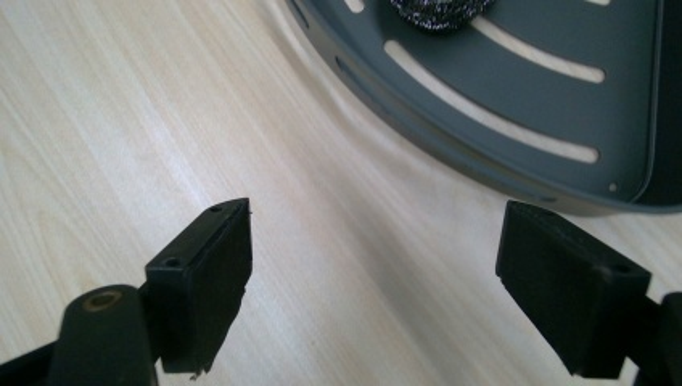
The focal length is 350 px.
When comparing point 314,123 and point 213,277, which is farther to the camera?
point 314,123

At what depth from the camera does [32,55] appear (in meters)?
0.188

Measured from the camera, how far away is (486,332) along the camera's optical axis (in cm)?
16.6

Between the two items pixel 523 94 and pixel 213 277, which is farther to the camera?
pixel 523 94

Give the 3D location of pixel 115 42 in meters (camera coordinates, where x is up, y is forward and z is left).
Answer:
(0.081, 0.187, 0.121)

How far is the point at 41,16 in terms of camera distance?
19.0 centimetres

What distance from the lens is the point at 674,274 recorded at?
0.163m

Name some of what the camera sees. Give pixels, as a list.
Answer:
- ball (438,12)

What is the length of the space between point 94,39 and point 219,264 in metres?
0.182

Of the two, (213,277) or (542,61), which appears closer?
(213,277)

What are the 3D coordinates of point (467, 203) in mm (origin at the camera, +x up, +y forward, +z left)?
(-5, 171, -62)

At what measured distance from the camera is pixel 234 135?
179mm

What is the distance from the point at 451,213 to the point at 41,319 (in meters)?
0.213

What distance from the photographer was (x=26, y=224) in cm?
18.0

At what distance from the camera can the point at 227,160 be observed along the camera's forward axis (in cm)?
17.9

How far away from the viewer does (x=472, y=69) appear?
17.5cm

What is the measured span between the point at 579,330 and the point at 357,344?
4.60 inches

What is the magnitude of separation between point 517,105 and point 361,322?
0.432 ft
